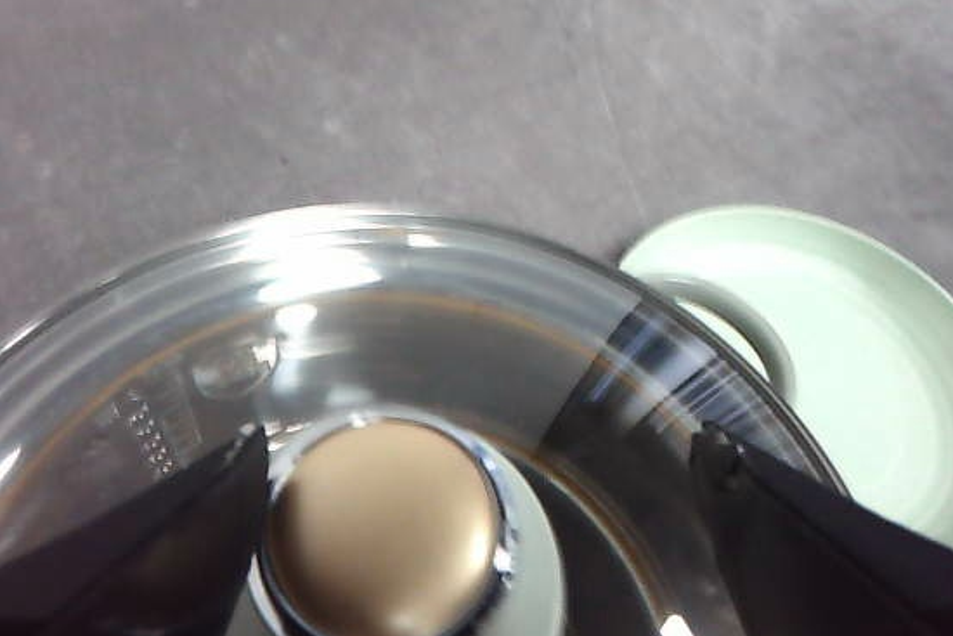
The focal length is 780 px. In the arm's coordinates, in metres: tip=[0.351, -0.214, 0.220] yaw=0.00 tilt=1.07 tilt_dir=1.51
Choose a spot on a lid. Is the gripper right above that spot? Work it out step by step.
Lid: pixel (522, 394)
Spot straight below the gripper: (478, 470)
Offset right in the image ≈ 0.021 m
Offset up in the image ≈ 0.071 m
Image right, in the arm's axes = (cos(yaw), sin(yaw)) = (cos(0.00), sin(0.00)) = (1.000, 0.000)
Image up, in the arm's axes = (-sin(yaw), cos(yaw)) = (0.000, 1.000)
Move = offset right × image right + offset up × image up = 0.021 × (1.000, 0.000) + 0.071 × (0.000, 1.000) = (0.021, 0.071) m
New position = tip + move = (0.351, -0.214) + (0.021, 0.071) = (0.372, -0.143) m
Length of the move = √(0.021² + 0.071²) = 0.074 m
Lined up (within 0.02 m)? 0.074 ≥ 0.02, so no
